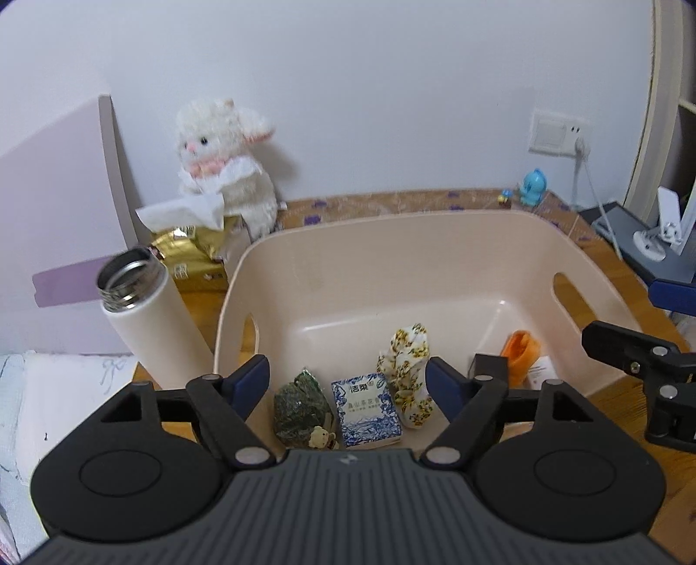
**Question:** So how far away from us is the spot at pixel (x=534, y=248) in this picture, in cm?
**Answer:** 29.4 cm

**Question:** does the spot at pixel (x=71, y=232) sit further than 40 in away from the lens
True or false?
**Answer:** false

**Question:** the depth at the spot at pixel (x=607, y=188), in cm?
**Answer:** 60.9 cm

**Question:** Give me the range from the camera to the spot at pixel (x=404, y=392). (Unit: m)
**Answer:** 0.257 m

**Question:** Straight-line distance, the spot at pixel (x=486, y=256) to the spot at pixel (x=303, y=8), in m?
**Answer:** 0.451 m

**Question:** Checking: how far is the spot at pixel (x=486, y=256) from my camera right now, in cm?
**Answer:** 32.2 cm

